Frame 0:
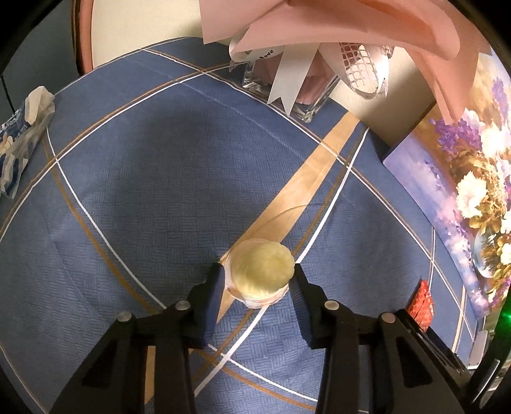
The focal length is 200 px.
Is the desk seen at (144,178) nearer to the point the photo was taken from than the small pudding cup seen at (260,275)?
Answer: No.
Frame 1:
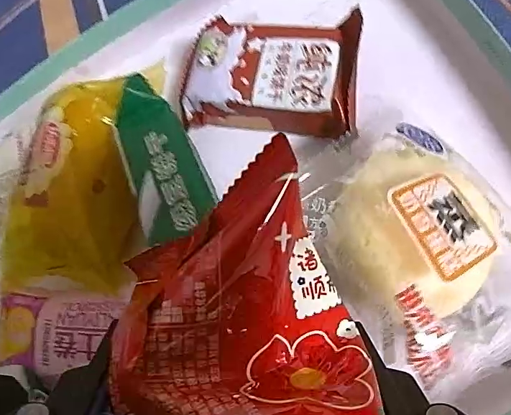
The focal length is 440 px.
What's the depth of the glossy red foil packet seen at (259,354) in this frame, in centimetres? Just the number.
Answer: 8.0
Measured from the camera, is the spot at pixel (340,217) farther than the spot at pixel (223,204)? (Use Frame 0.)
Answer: Yes.
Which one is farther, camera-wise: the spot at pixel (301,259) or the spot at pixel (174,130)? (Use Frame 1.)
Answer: spot at pixel (174,130)
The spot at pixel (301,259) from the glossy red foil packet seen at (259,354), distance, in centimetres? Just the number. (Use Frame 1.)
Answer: 2.1
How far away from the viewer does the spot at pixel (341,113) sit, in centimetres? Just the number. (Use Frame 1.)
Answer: 15.9
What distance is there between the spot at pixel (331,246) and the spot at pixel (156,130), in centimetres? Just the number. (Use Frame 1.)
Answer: 7.5
